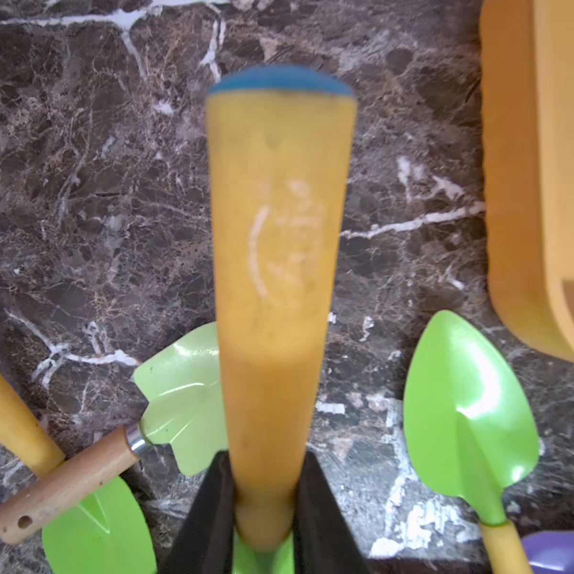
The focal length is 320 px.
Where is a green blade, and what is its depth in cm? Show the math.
Position in the image: (468, 419)
Endpoints: (407, 378), (536, 461)
Apparent span = √((536 - 407)² + (461 - 378)²) = 153 px
Actual span ≈ 8.4 cm
Distance = focal length × actual span / apparent span = 320 × 8.4 / 153 = 17.6 cm
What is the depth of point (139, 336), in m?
0.216
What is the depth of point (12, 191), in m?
0.228
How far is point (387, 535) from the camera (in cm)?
19.6
